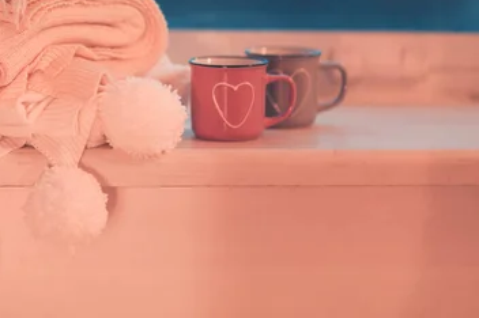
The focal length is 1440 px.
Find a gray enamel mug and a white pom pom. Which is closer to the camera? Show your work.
Gray enamel mug: pixel (302, 79), depth ≈ 159.2 cm
White pom pom: pixel (142, 116), depth ≈ 142.8 cm
Depths: 142.8 < 159.2
Answer: white pom pom
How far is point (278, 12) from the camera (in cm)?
184.9
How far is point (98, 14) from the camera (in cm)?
150.9
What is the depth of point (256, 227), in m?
1.500
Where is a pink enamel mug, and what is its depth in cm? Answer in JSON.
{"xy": [233, 97], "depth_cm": 150.8}
